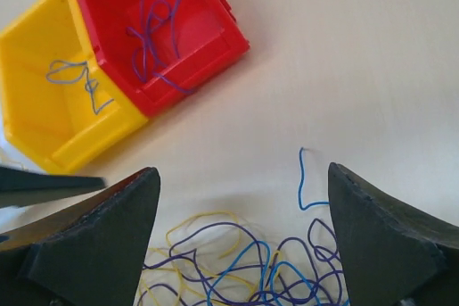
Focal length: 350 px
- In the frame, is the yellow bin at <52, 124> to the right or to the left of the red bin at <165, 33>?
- left
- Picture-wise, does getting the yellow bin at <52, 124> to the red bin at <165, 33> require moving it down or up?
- up
